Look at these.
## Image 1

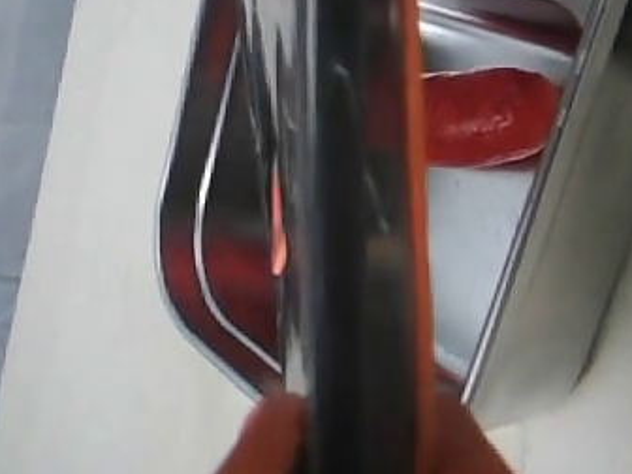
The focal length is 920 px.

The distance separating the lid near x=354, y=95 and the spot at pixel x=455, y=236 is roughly nine inches.
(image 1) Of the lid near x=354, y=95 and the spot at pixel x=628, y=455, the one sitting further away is the spot at pixel x=628, y=455.
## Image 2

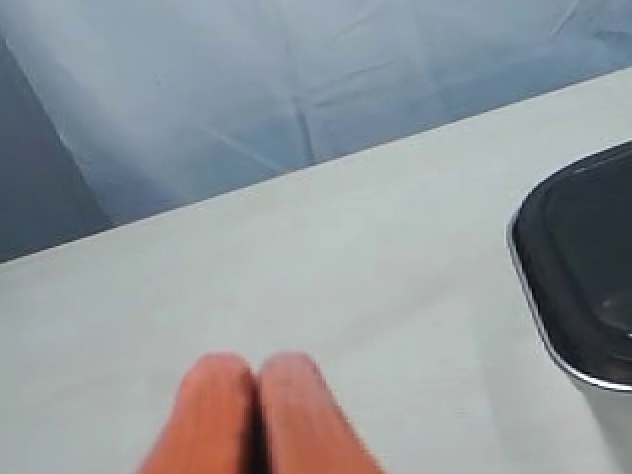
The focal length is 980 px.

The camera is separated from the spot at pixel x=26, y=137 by thirty-two inches.
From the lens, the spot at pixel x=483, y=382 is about eighteen inches away.
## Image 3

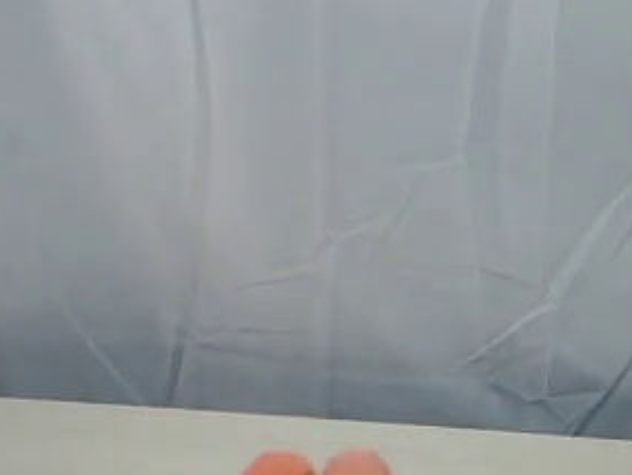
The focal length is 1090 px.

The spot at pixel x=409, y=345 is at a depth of thirty-one inches.
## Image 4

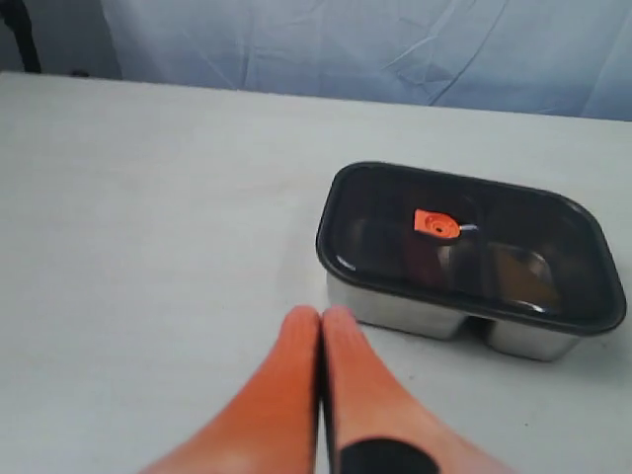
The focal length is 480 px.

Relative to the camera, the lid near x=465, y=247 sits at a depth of fourteen inches.
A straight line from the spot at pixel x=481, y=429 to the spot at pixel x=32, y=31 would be thirty inches long.
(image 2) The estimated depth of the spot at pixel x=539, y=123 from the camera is twenty-six inches.
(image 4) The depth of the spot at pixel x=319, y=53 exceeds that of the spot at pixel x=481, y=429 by fourteen inches.
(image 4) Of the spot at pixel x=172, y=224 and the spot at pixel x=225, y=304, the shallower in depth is the spot at pixel x=225, y=304.
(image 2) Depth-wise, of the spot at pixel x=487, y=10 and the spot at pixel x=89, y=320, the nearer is the spot at pixel x=89, y=320.
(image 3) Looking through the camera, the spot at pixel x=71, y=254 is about thirty-one inches away.
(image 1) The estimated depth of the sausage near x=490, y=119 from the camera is ten inches.
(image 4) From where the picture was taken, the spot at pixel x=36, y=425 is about twelve inches away.
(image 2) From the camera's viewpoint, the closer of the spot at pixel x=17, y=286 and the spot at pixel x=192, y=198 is the spot at pixel x=17, y=286.
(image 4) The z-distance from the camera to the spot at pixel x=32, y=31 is twenty-eight inches.
